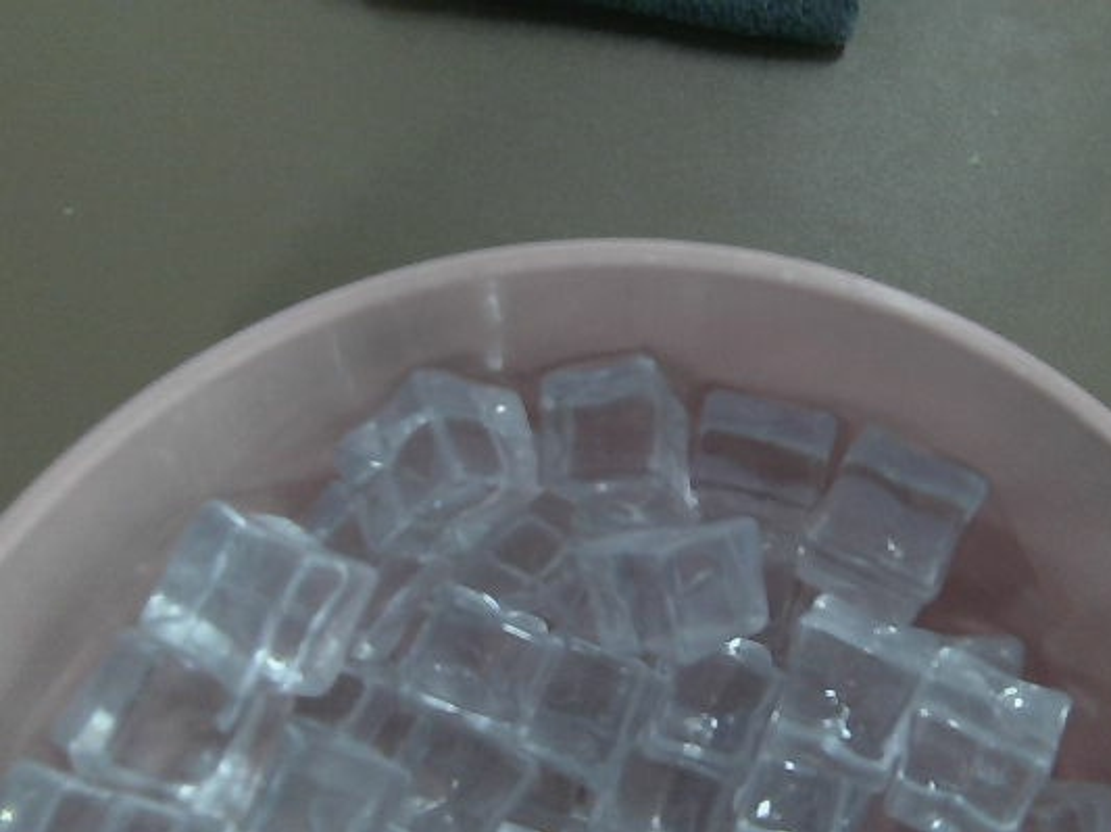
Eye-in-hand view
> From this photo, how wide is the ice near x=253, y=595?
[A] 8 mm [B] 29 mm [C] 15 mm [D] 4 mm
[B] 29 mm
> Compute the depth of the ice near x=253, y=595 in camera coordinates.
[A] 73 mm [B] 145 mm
[B] 145 mm
